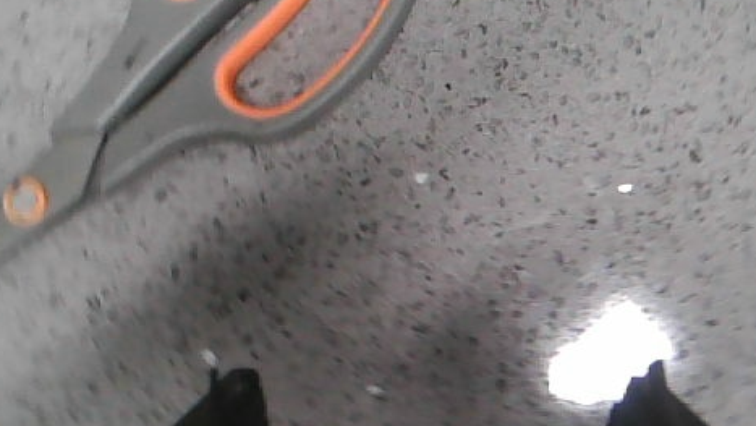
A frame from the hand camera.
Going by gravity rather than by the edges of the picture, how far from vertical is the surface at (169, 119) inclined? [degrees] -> 88 deg.
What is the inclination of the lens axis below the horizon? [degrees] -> 83 deg.
